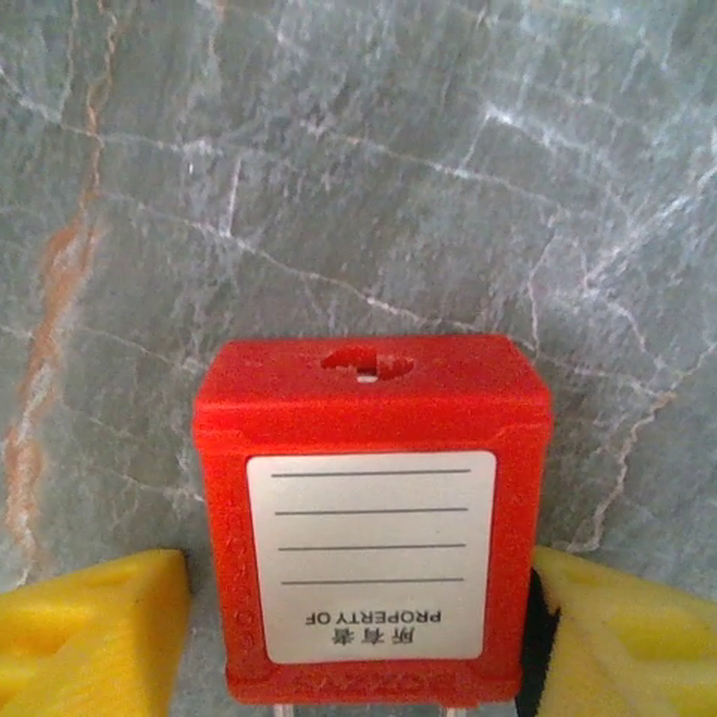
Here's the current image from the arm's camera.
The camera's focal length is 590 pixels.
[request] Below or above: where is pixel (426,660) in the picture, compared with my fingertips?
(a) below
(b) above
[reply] (a) below
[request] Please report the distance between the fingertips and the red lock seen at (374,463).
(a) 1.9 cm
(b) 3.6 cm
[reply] (b) 3.6 cm
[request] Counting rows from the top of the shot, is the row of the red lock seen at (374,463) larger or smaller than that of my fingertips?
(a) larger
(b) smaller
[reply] (b) smaller
